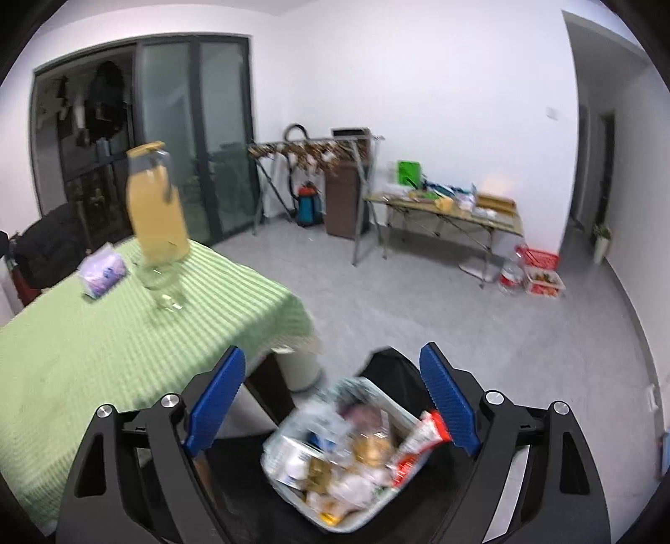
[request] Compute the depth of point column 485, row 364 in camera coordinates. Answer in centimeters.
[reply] The depth is 107.7 cm.
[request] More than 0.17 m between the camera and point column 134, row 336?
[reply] Yes.
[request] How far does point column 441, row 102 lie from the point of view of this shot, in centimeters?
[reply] About 155.3 cm.
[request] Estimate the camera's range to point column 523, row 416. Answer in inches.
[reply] It's roughly 2.2 in from the lens.
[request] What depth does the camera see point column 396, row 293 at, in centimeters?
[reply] About 162.9 cm.
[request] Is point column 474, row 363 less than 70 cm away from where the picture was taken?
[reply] No.
